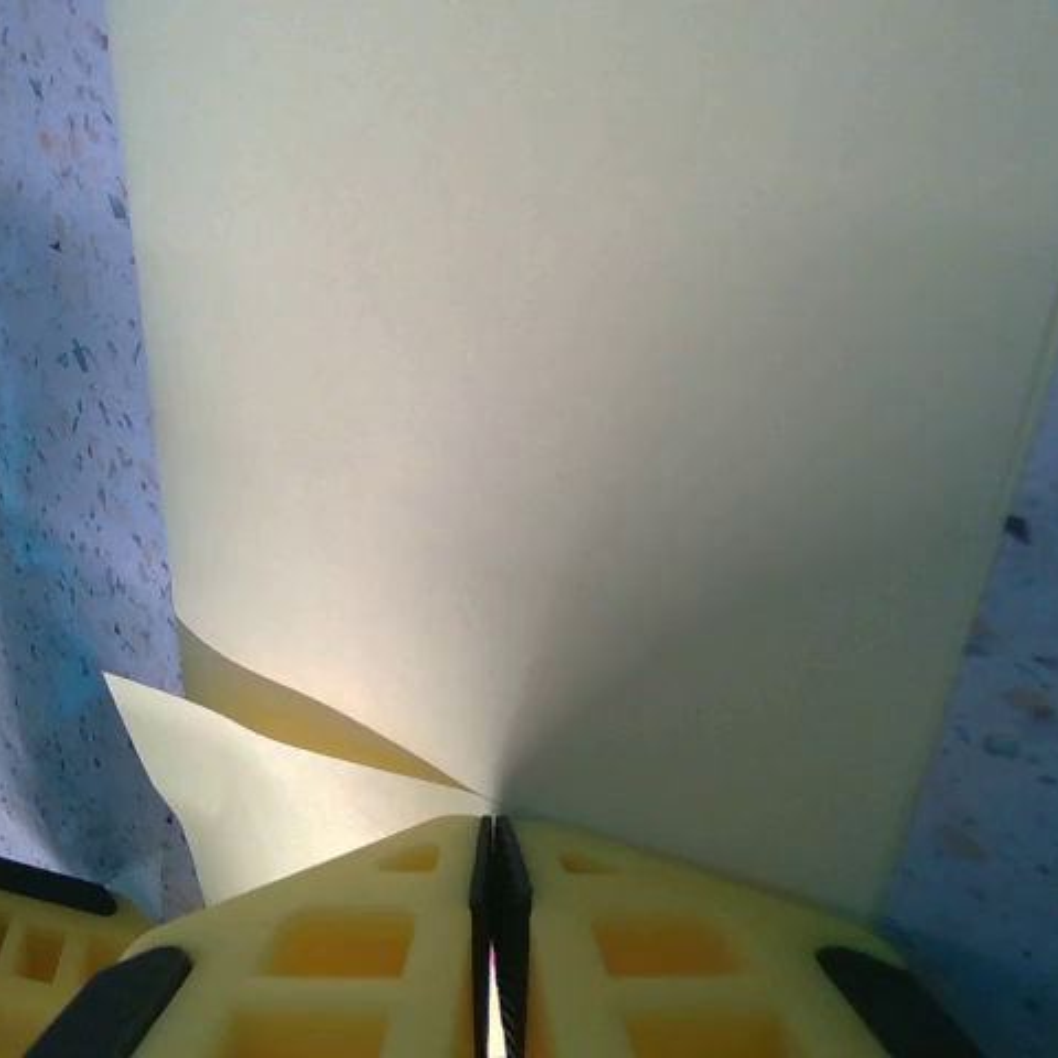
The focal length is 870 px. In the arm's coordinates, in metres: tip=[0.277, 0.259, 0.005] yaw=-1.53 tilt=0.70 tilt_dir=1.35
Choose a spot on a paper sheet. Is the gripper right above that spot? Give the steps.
Paper sheet: at (618, 397)
Going straight down, the gripper lands at: (508, 852)
Gap right in the image ~ 0.013 m
Gap up in the image ~ 0.051 m
Image right, in the arm's axes = (cos(yaw), sin(yaw)) = (cos(-1.53), sin(-1.53)) = (0.041, -0.999)
Image up, in the arm's axes = (-sin(yaw), cos(yaw)) = (0.999, 0.041)
Move = gap right * image right + gap up * image up = 0.013 * (0.041, -0.999) + 0.051 * (0.999, 0.041) = (0.051, -0.011) m
Goal = tip + move = (0.277, 0.259) + (0.051, -0.011) = (0.328, 0.248) m
Length of the move = sqrt(0.051**2 + (-0.011)**2) = 0.052 m
Lined up (within 0.02 m)? 0.052 >= 0.02, so no
